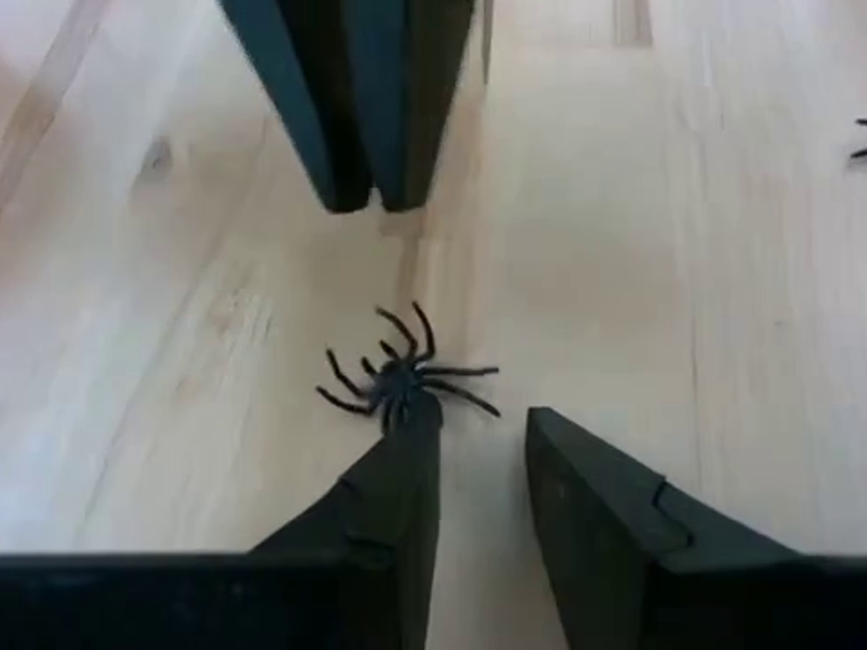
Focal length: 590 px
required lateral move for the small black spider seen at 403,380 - left
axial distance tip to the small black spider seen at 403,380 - 10 mm
